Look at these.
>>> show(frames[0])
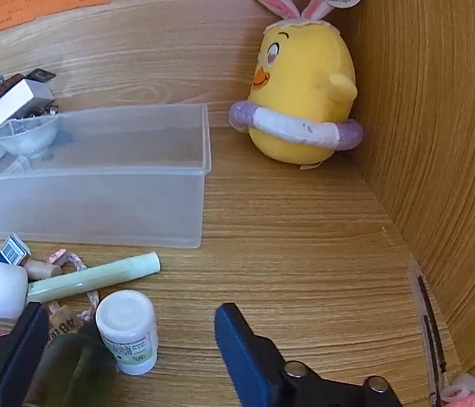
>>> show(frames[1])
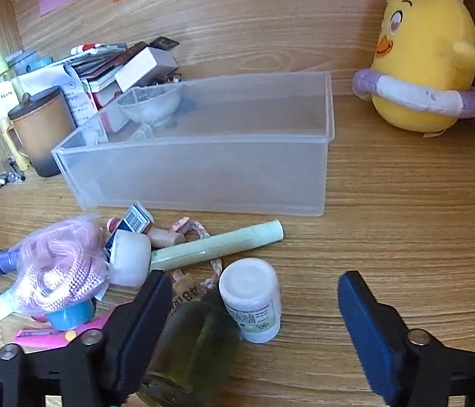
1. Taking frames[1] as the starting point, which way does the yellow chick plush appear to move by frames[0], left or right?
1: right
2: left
2
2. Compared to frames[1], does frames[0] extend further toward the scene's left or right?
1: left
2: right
2
